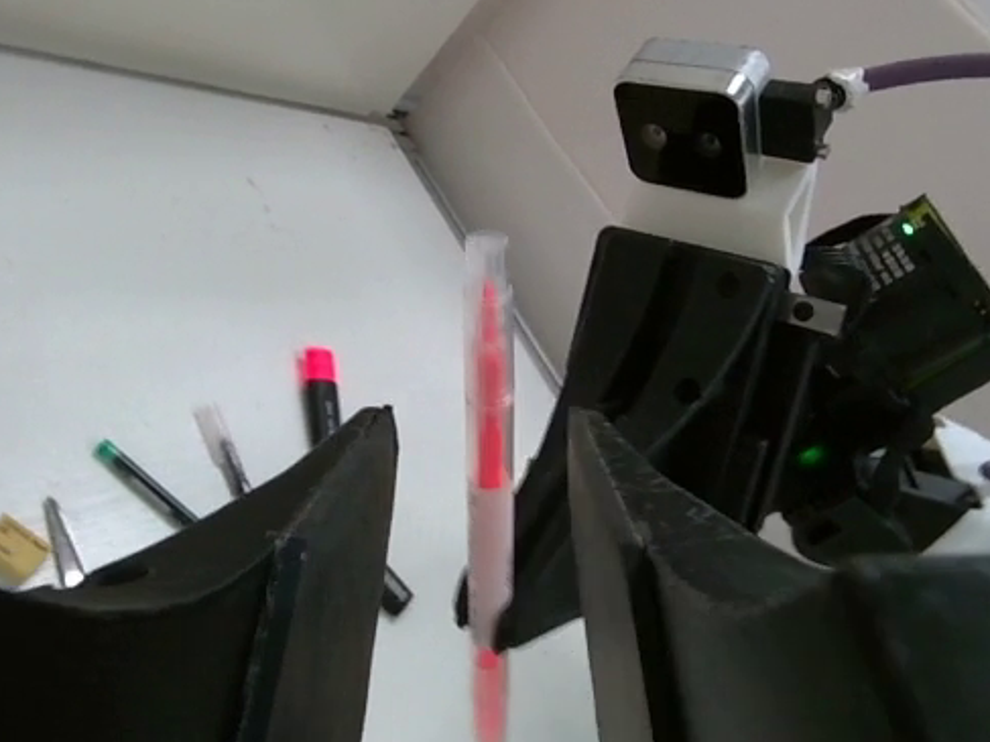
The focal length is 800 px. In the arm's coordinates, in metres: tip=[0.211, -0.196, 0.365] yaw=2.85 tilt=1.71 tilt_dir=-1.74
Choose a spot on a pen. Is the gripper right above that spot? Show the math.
Pen: pixel (488, 448)
Going straight down, the gripper lands: below the picture
Error right in the picture ~ 0.012 m
Error up in the picture ~ 0.009 m
Picture right, in the arm's axes = (cos(yaw), sin(yaw)) = (cos(2.85), sin(2.85)) = (-0.958, 0.287)
Picture up, in the arm's axes = (-sin(yaw), cos(yaw)) = (-0.287, -0.958)
Move = error right * picture right + error up * picture up = 0.012 * (-0.958, 0.287) + 0.009 * (-0.287, -0.958) = (-0.014, -0.005) m
New position = tip + move = (0.211, -0.196) + (-0.014, -0.005) = (0.197, -0.201) m
Length of the move = sqrt((-0.014)**2 + (-0.005)**2) = 0.015 m
Lined up (within 0.02 m)? 0.015 < 0.02, so yes
